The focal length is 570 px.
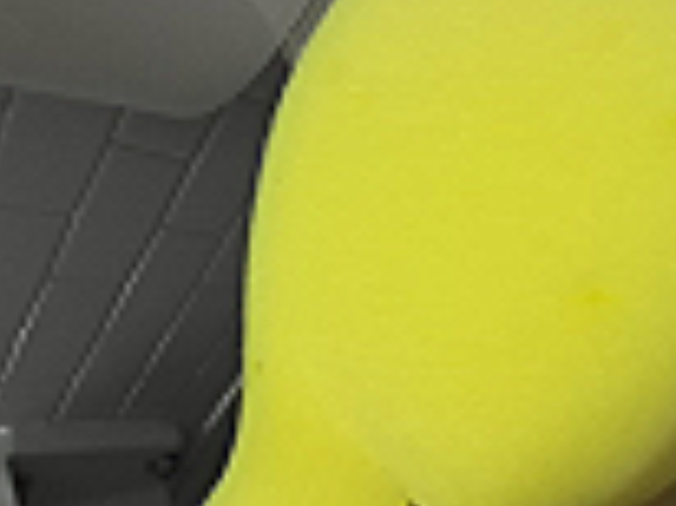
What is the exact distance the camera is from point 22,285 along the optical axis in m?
0.59

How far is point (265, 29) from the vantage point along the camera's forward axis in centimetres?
28.9

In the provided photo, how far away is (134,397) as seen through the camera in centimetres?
79.4

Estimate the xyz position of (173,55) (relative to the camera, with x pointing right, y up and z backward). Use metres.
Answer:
(-0.080, 0.097, -0.287)

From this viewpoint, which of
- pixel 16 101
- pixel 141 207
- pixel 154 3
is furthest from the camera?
pixel 141 207

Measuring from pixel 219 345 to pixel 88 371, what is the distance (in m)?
0.17

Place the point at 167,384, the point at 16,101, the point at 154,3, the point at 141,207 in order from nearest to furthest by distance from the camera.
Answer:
the point at 154,3
the point at 16,101
the point at 141,207
the point at 167,384

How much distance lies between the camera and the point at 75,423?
0.77 meters

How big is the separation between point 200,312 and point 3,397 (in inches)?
9.32

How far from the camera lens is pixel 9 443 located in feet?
2.29

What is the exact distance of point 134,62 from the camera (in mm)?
286

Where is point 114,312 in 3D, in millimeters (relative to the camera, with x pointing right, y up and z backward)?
(-254, -68, -669)

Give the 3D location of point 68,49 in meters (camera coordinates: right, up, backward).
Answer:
(-0.122, 0.093, -0.270)

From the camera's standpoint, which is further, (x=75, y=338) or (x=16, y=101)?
(x=75, y=338)

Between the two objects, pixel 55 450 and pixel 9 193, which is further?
pixel 55 450

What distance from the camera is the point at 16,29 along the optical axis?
254 millimetres

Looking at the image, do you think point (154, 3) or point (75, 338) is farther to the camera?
point (75, 338)

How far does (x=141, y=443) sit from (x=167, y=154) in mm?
450

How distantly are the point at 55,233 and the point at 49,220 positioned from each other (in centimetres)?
1.9

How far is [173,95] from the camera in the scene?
317 millimetres

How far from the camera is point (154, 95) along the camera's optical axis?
1.033ft

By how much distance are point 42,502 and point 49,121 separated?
0.55 metres

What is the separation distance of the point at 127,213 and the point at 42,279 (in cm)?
10.9
